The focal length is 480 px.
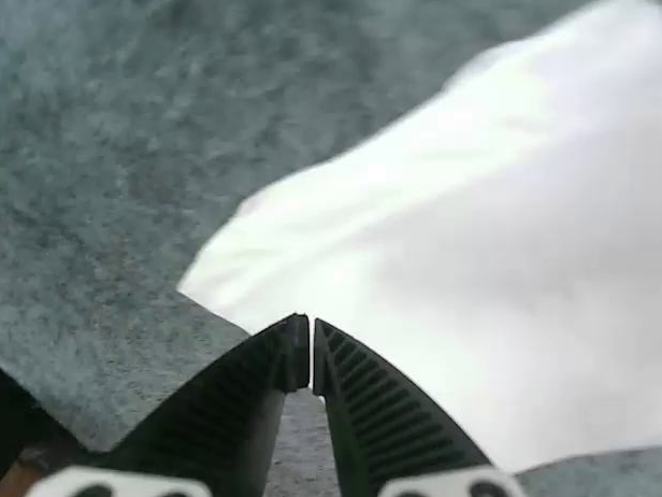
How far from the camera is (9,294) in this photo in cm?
20.7

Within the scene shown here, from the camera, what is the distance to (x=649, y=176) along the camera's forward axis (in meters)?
0.157

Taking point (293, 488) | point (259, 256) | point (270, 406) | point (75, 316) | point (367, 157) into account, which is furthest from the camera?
point (293, 488)

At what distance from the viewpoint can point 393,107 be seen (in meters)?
0.151

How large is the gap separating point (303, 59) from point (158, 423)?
0.107 m

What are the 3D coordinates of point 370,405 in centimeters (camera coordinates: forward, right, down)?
(9.9, 0.8, 3.2)

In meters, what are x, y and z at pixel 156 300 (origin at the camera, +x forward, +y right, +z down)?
(0.202, -0.072, 0.022)

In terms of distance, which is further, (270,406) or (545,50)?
(545,50)

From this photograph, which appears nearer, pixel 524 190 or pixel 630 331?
pixel 524 190

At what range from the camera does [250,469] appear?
0.286 ft

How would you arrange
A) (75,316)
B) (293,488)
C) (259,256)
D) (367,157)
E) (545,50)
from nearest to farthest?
1. (545,50)
2. (367,157)
3. (259,256)
4. (75,316)
5. (293,488)

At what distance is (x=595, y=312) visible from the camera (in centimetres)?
18.8

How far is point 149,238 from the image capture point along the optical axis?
18.6 centimetres

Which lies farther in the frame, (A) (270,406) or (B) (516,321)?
(B) (516,321)

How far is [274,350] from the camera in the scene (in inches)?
4.62

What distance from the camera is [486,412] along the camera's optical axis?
0.730 feet

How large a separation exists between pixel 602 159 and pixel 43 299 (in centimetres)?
22.0

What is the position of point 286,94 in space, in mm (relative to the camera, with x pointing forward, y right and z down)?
(152, -14, -48)

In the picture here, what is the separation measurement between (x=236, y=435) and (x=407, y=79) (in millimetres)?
110

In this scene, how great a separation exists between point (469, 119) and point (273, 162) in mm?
65

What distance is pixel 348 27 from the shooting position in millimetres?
140

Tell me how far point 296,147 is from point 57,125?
80mm

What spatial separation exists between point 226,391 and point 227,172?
8.9cm
